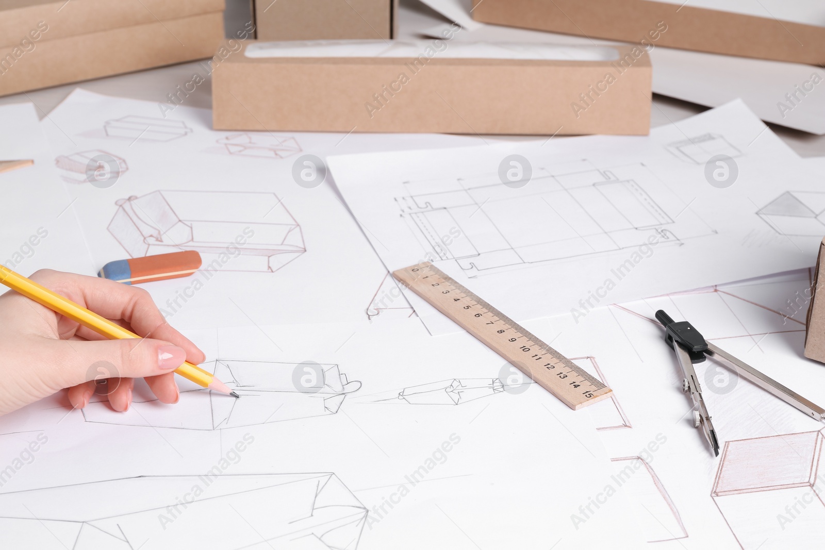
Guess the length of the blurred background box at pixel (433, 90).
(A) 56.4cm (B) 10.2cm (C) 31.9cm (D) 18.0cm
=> (C)
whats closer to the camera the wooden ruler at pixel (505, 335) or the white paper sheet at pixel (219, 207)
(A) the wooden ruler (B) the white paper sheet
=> (A)
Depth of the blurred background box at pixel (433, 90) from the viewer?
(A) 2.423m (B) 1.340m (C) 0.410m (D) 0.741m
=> (D)
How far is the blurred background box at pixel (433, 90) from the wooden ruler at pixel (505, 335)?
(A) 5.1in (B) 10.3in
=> (B)
